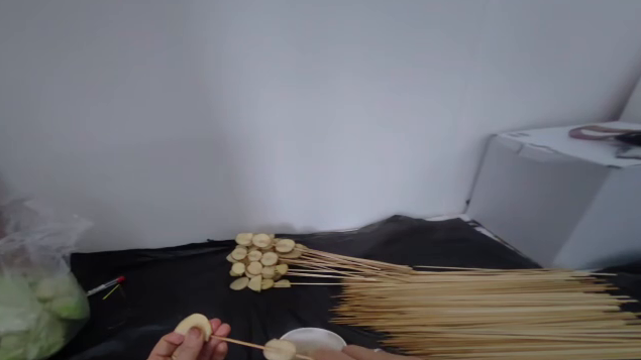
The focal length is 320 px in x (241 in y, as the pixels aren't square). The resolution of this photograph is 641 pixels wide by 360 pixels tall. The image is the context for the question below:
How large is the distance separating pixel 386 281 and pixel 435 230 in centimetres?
24.1

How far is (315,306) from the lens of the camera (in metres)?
0.440

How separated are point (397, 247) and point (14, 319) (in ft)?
2.044

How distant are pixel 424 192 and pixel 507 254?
0.731 ft

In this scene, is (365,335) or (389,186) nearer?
(365,335)

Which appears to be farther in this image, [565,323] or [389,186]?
[389,186]

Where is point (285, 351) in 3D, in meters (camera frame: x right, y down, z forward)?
(-0.028, 0.209, 0.254)

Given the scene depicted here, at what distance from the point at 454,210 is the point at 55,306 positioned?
2.558ft

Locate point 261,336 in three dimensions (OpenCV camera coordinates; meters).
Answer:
(-0.073, 0.273, 0.366)

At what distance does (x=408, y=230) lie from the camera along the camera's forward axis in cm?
68.0

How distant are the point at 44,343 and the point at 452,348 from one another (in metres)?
0.523

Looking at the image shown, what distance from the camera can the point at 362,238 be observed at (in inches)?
25.91

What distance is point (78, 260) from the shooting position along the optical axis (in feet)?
1.979

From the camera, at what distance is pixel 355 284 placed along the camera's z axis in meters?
0.486

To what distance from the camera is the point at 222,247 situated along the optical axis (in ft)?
2.028

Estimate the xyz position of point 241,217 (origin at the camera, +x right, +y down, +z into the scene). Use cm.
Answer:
(-16.4, 10.0, 65.0)

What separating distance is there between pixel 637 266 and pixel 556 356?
0.771 ft

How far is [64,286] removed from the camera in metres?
0.363

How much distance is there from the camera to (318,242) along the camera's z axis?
0.657 metres

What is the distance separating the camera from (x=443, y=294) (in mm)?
442
